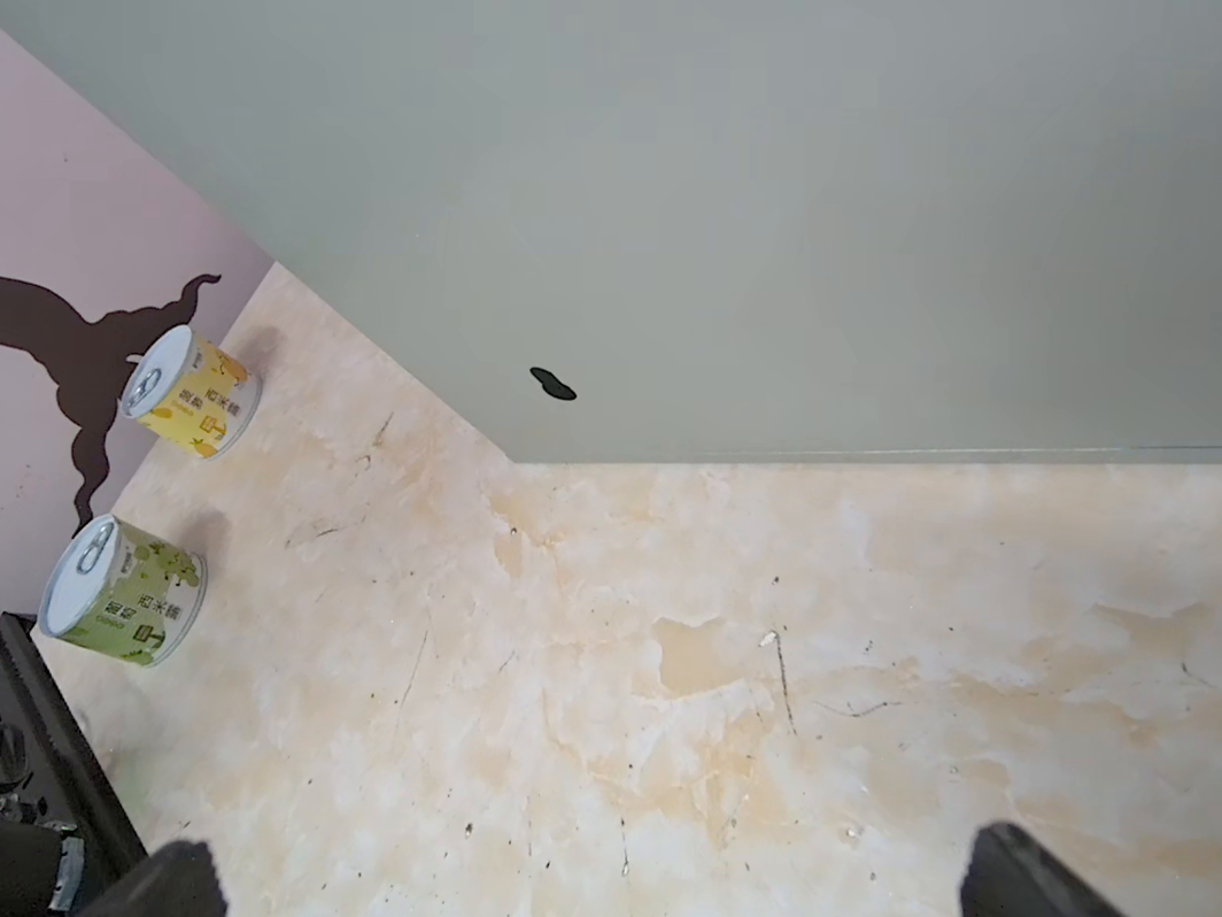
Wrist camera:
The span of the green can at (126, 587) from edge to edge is 92 mm.
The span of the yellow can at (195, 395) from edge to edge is 91 mm.
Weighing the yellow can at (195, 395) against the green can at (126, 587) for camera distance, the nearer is the green can.
